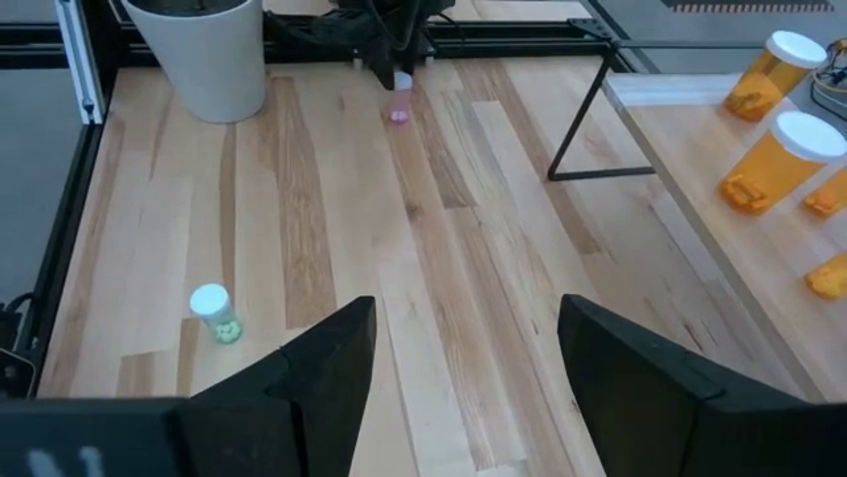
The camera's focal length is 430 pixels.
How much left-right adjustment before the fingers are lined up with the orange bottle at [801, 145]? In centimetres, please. Right by 23.3 centimetres.
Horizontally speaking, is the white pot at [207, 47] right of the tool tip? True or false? False.
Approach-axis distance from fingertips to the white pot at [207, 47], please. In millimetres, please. 368 millimetres.
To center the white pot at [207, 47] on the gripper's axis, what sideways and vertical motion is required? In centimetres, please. Left by 23.2 centimetres, up by 8.8 centimetres.
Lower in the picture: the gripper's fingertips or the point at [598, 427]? The point at [598, 427].
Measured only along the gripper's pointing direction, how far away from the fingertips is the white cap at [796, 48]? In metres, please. 0.299 metres.
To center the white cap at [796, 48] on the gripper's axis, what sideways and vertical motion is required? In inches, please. Right by 11.7 inches, up by 3.2 inches.
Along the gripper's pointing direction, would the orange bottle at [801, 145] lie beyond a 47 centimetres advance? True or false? False.
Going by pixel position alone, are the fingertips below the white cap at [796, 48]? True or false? True.
